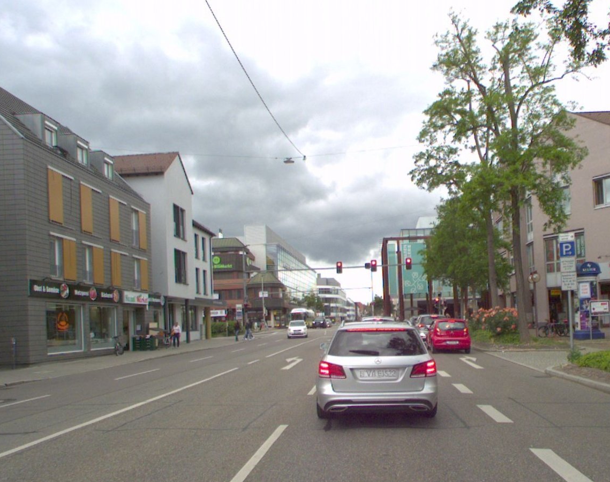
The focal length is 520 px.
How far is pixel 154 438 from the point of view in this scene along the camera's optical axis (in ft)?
21.8

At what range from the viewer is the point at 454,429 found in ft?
21.4

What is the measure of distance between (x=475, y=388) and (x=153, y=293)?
88.4 feet

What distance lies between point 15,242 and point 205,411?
16810 millimetres

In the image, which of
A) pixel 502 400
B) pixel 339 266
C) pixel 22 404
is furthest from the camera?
pixel 339 266

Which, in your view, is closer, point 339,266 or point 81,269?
point 81,269

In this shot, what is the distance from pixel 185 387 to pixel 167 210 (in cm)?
2674

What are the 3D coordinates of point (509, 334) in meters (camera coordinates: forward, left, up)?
(24.01, -10.07, -4.47)

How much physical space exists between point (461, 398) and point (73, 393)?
8700 millimetres

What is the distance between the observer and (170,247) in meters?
37.0

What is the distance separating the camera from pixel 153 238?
36.6 metres

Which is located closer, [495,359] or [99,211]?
[495,359]

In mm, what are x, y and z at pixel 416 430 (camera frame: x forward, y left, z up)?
(6566, -1516, -2500)

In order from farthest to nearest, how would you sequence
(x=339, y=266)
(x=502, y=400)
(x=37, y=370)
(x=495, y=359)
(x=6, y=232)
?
(x=339, y=266), (x=6, y=232), (x=37, y=370), (x=495, y=359), (x=502, y=400)

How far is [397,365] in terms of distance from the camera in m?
6.87

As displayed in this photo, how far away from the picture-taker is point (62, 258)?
965 inches

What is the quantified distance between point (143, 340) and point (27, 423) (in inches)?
931

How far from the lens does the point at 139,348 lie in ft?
102

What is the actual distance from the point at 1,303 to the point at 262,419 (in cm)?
1818

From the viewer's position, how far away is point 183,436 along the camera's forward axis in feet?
22.1

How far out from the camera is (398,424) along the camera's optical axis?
6.79m

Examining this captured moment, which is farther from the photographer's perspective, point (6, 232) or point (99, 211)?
point (99, 211)

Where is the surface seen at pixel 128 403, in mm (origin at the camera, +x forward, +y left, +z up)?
(9874, 3237, -3022)
